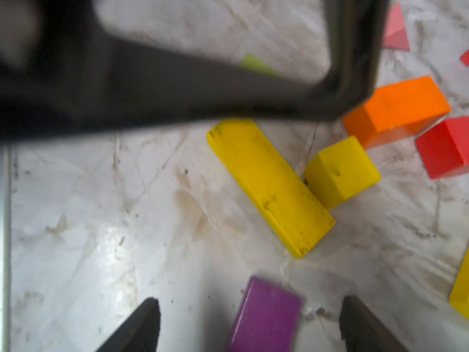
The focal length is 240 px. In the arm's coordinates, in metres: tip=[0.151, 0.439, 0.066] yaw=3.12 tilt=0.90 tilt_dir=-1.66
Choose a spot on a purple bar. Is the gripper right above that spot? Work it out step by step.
Purple bar: pixel (259, 334)
Going straight down, the gripper lands at: (247, 305)
Offset right in the picture ≈ 0.005 m
Offset up in the picture ≈ -0.012 m
Picture right, in the arm's axes = (cos(yaw), sin(yaw)) = (cos(3.12), sin(3.12)) = (-1.000, 0.022)
Picture up, in the arm's axes = (-sin(yaw), cos(yaw)) = (-0.022, -1.000)
Move = offset right × picture right + offset up × picture up = 0.005 × (-1.000, 0.022) + (-0.012) × (-0.022, -1.000) = (-0.005, 0.012) m
New position = tip + move = (0.151, 0.439) + (-0.005, 0.012) = (0.146, 0.451) m
Length of the move = √((-0.005)² + 0.012²) = 0.013 m
Lined up (within 0.02 m)? 0.013 < 0.02, so yes
